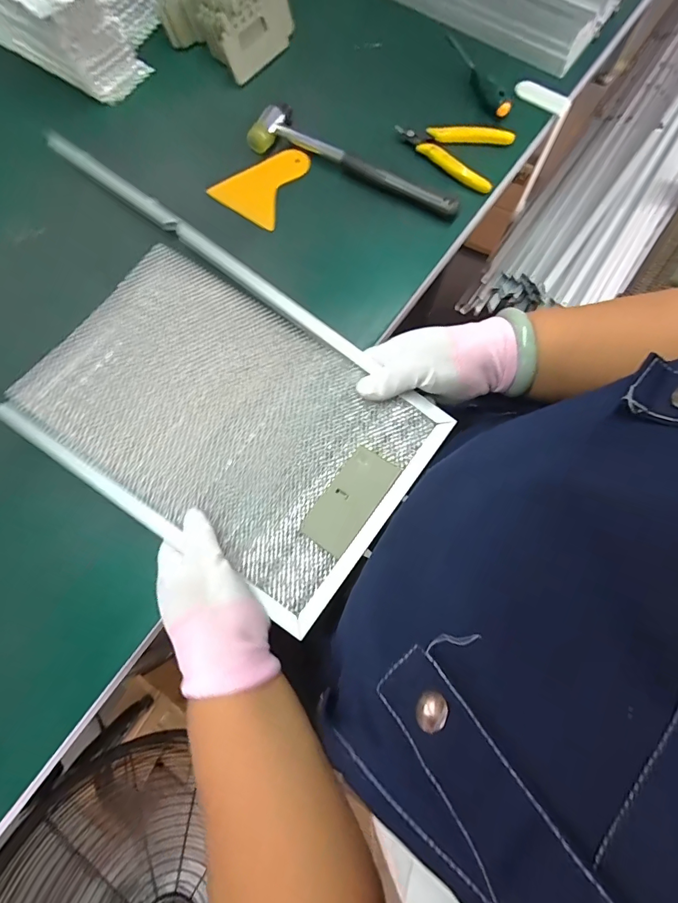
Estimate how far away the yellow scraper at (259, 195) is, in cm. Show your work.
Edges: (300, 150), (255, 225)
Actual size parallel to the image plane ~ 9.5 cm
Apparent size = sqrt((300 - 255)**2 + (225 - 150)**2) = 87 px
Focal length ~ 420 px
Distance from the camera = focal length * actual size / apparent size = 420 * 9.5 / 87 = 45.9 cm
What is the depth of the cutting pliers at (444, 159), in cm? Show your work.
Edges: (395, 128), (515, 136)
Actual size parallel to the image plane ~ 13.1 cm
Apparent size = sqrt((515 - 395)**2 + (136 - 128)**2) = 120 px
Distance from the camera = focal length * actual size / apparent size = 420 * 13.1 / 120 = 45.9 cm
